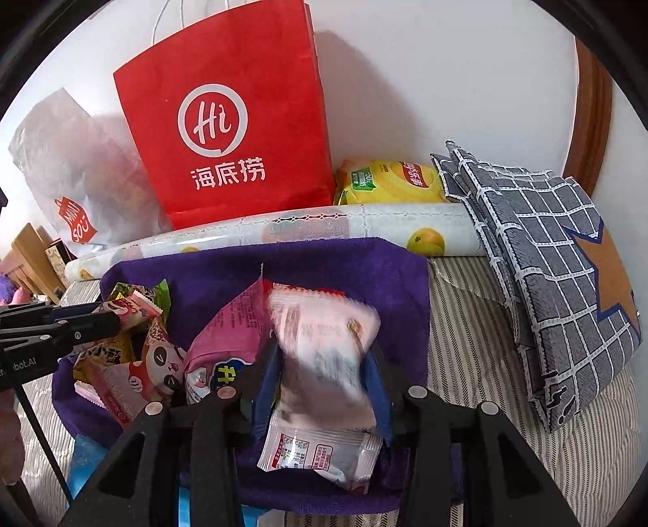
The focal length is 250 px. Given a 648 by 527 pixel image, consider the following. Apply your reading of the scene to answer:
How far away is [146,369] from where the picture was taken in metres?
0.13

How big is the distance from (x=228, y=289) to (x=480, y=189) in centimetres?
25.8

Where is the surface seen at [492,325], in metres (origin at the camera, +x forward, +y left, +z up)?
(0.183, -0.153, -0.039)

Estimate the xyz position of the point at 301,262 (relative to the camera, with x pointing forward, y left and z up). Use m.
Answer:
(0.226, 0.017, 0.018)

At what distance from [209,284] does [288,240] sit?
9.4 centimetres

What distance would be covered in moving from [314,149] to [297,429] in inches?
9.05

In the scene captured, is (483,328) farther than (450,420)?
Yes

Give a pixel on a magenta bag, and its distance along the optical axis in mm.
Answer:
(227, 335), 129 mm

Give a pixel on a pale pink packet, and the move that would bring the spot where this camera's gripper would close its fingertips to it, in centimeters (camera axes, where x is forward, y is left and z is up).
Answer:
[324, 344], offset (-2.6, -0.1, 1.0)

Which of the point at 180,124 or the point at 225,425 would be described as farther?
the point at 180,124

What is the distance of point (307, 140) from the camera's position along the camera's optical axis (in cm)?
20.9

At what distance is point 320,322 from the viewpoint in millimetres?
112

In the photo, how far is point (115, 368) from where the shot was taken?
0.12 m

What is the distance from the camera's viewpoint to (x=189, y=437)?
62mm

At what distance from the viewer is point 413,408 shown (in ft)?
0.23

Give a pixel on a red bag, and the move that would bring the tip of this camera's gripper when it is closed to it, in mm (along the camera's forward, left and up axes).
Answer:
[227, 121], offset (66, 92, 194)

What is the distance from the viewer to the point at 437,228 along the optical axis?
220 millimetres

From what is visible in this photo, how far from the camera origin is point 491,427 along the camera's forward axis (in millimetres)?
53

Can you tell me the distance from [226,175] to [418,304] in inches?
9.10

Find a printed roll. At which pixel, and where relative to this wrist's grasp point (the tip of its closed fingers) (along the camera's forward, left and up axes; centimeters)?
(324, 227), offset (9.9, -0.2, 8.7)

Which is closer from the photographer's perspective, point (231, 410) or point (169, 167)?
point (231, 410)
